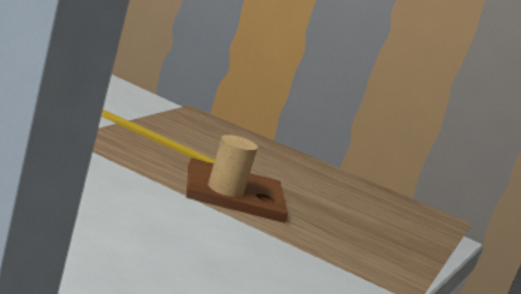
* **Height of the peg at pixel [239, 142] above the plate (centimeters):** 5 centimetres
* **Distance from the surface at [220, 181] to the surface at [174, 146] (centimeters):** 12 centimetres
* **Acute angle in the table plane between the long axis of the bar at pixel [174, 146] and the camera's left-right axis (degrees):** 26 degrees
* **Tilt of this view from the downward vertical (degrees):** 73 degrees
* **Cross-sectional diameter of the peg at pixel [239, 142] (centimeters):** 3 centimetres
